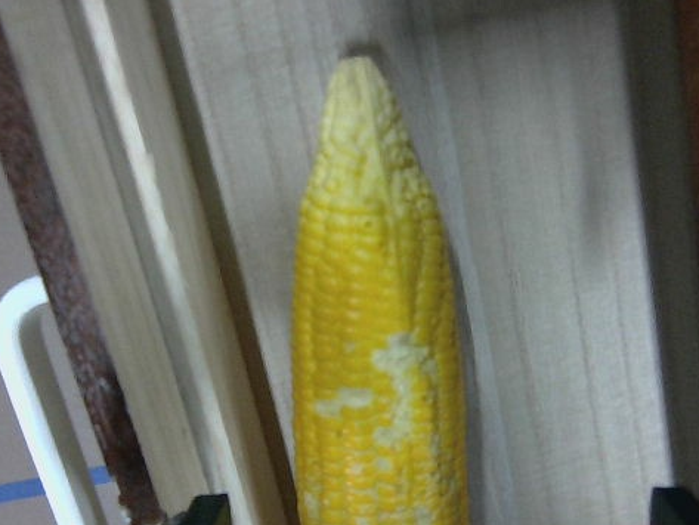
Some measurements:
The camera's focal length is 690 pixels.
(1) For this image, determine the depth of the point at [566, 154]. [inches] Digits only.
Solution: 8.0
(2) distance from the point at [587, 39] to the point at [648, 505], in inches? Digits only.
Solution: 6.1
(3) Depth reading at the point at [247, 212], in inches? Digits only.
Solution: 8.2
(4) Compute the norm of the vector from the point at [418, 290] to the point at [247, 212]. [inches] Digits only.
Solution: 2.4
(5) Let me know the depth of the point at [648, 505]. [inches] Digits only.
Solution: 9.1
(6) How far back from the lens is the point at [330, 80], in inches? Digits only.
Solution: 7.8
(7) camera to the point at [197, 124] distance pls
[inches] Digits only.
Solution: 8.0
